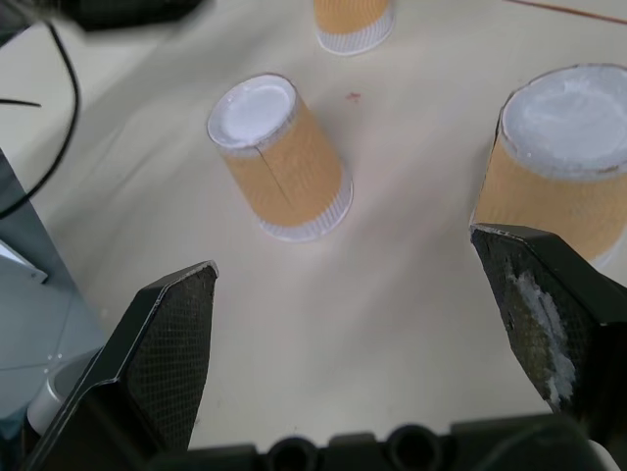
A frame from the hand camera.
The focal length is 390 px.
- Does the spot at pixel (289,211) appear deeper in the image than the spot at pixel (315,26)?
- No
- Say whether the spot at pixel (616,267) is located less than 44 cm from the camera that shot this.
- Yes
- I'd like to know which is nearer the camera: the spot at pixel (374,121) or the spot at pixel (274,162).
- The spot at pixel (274,162) is the nearer one.
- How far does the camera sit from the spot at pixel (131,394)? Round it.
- 6 cm.
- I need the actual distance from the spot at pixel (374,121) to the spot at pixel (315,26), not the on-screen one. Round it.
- About 14 cm apart.
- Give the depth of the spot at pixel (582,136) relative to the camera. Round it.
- Depth: 14 cm.
